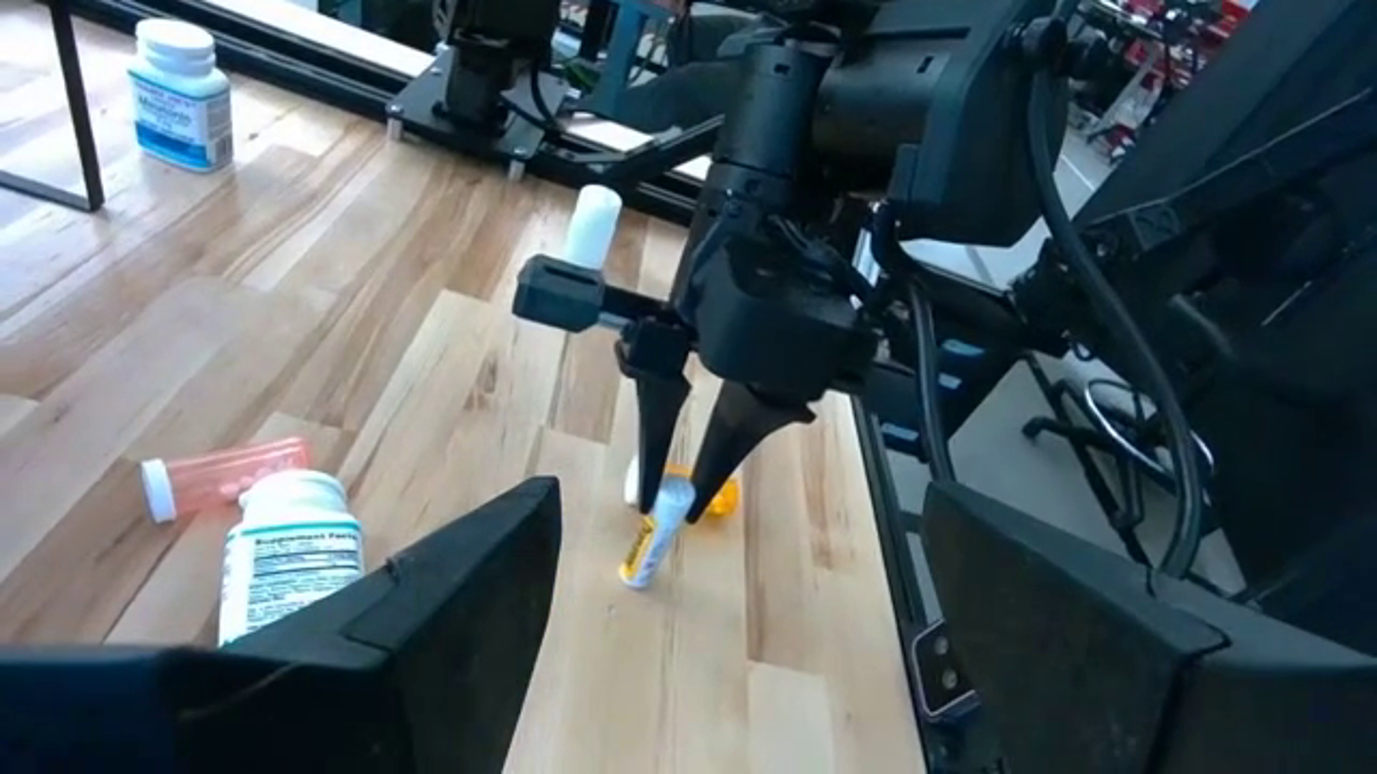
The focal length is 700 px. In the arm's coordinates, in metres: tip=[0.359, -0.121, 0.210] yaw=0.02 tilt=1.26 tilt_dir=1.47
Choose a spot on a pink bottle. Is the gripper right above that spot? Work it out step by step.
Pink bottle: at (194, 484)
Going straight down, the gripper lands: below the picture
Gap right in the picture ≈ -0.167 m
Gap up in the picture ≈ 0.137 m
Picture right, in the arm's axes = (cos(yaw), sin(yaw)) = (cos(0.02), sin(0.02)) = (1.000, 0.020)
Picture up, in the arm's axes = (-sin(yaw), cos(yaw)) = (-0.020, 1.000)
Move = gap right × picture right + gap up × picture up = -0.167 × (1.000, 0.020) + 0.137 × (-0.020, 1.000) = (-0.170, 0.134) m
Goal = tip + move = (0.359, -0.121) + (-0.170, 0.134) = (0.189, 0.013) m
Length of the move = √((-0.170)² + 0.134²) = 0.216 m
Lined up (within 0.02 m)? 0.216 ≥ 0.02, so no
